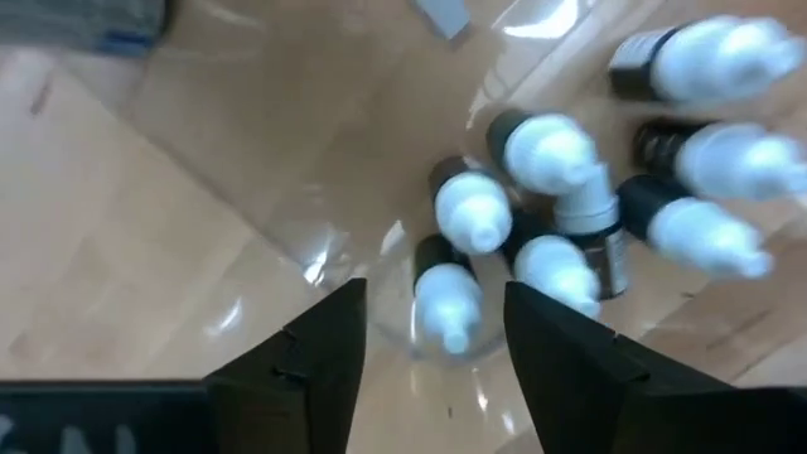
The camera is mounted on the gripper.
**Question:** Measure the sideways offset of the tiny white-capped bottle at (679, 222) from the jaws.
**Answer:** Something like 5.9 centimeters to the right.

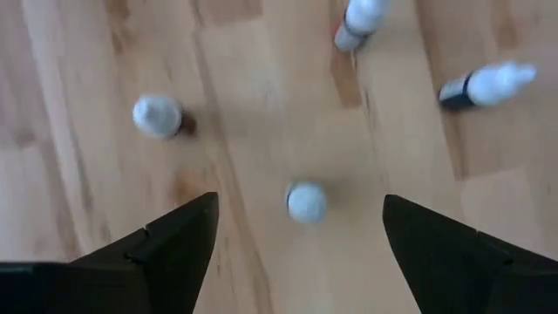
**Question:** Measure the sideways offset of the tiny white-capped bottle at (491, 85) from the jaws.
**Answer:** Something like 8.8 centimeters to the right.

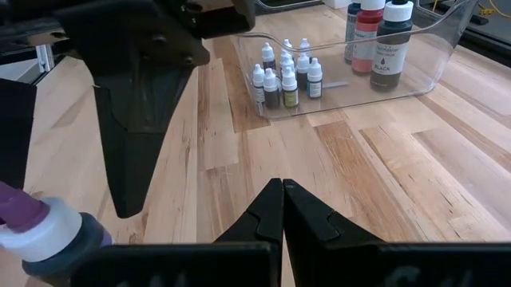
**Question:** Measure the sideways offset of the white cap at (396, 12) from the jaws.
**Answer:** Something like 13.5 centimeters to the right.

